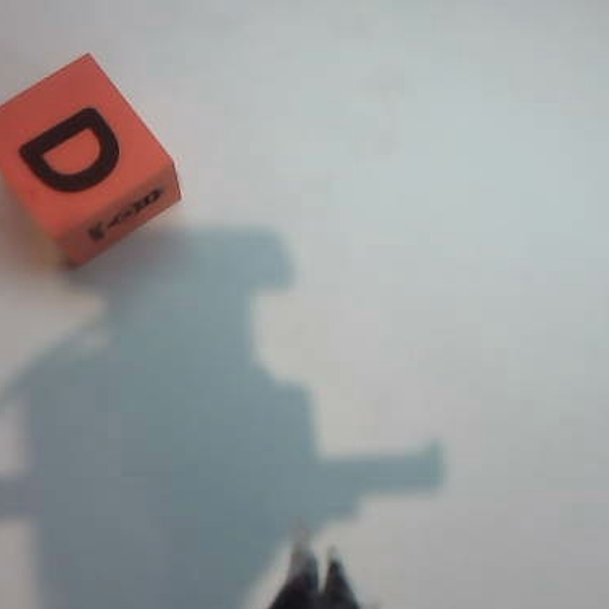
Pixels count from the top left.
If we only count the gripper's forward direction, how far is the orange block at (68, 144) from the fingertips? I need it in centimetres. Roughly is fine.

19 centimetres.

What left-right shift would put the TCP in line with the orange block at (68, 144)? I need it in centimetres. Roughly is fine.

For the orange block at (68, 144): 11 centimetres to the left.

